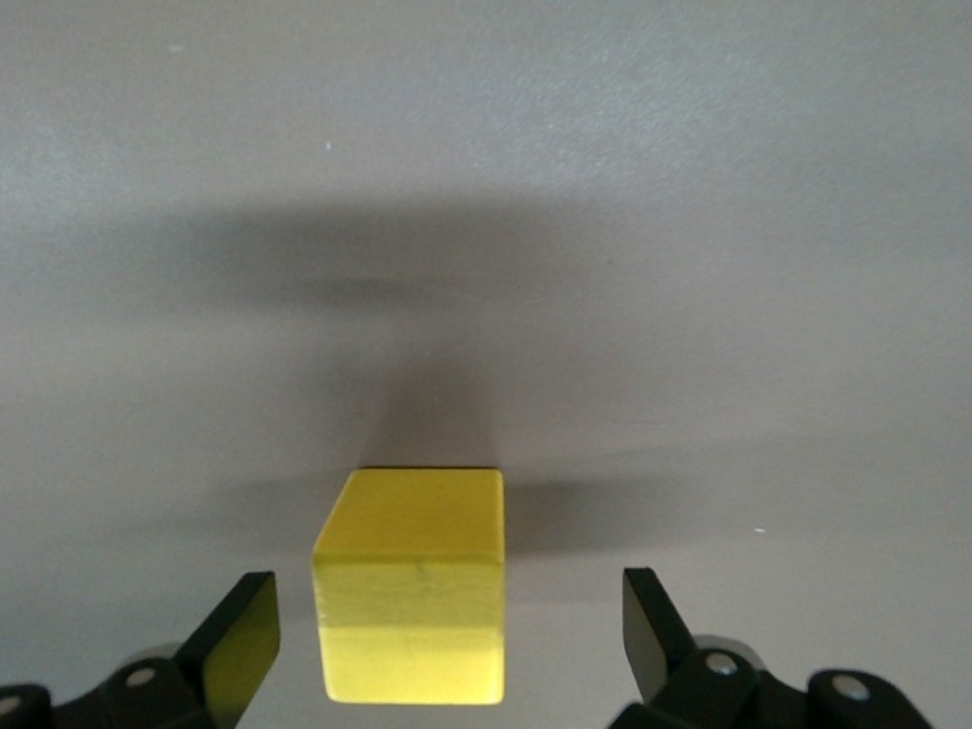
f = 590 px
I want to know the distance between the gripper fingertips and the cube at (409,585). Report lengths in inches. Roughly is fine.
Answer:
1 in
